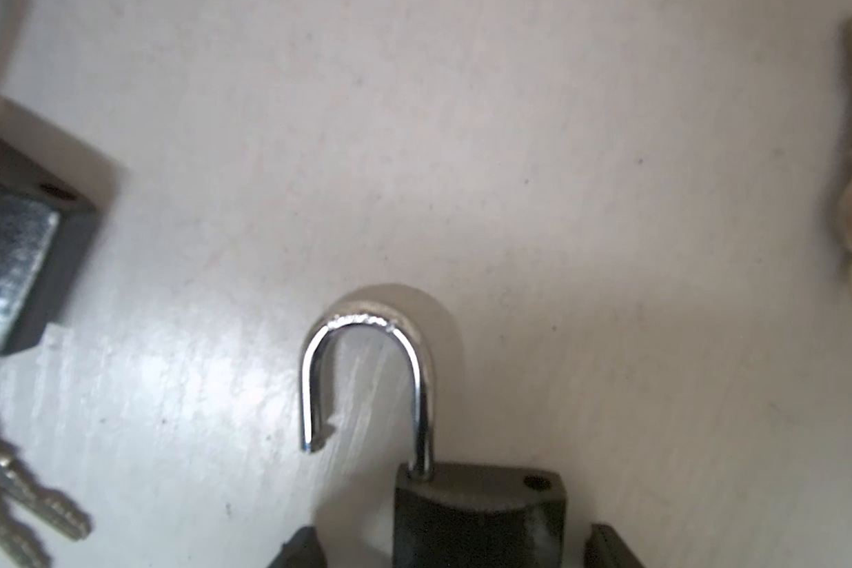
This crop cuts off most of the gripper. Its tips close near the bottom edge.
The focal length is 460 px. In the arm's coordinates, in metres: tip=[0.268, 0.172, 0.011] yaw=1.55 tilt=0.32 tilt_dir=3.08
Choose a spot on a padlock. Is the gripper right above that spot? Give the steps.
Padlock: at (478, 518)
Going straight down, the gripper lands at: (451, 552)
Offset right in the picture ≈ 0.005 m
Offset up in the picture ≈ 0.013 m
Picture right, in the arm's axes = (cos(yaw), sin(yaw)) = (cos(1.55), sin(1.55)) = (0.021, 1.000)
Picture up, in the arm's axes = (-sin(yaw), cos(yaw)) = (-1.000, 0.021)
Move = offset right * picture right + offset up * picture up = 0.005 * (0.021, 1.000) + 0.013 * (-1.000, 0.021) = (-0.013, 0.005) m
Target = tip + move = (0.268, 0.172) + (-0.013, 0.005) = (0.255, 0.177) m
Length of the move = sqrt((-0.013)^2 + 0.005^2) = 0.014 m
Lined up (within 0.02 m)? 0.014 < 0.02, so yes
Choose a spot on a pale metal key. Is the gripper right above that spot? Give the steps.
Pale metal key: at (1, 469)
Going straight down, the gripper lands at: (451, 552)
Offset right in the picture ≈ -0.089 m
Offset up in the picture ≈ 0.016 m
Picture right, in the arm's axes = (cos(yaw), sin(yaw)) = (cos(1.55), sin(1.55)) = (0.021, 1.000)
Picture up, in the arm's axes = (-sin(yaw), cos(yaw)) = (-1.000, 0.021)
Move = offset right * picture right + offset up * picture up = -0.089 * (0.021, 1.000) + 0.016 * (-1.000, 0.021) = (-0.018, -0.089) m
Target = tip + move = (0.268, 0.172) + (-0.018, -0.089) = (0.250, 0.083) m
Length of the move = sqrt((-0.018)^2 + (-0.089)^2) = 0.091 m
Lined up (within 0.02 m)? 0.091 >= 0.02, so no
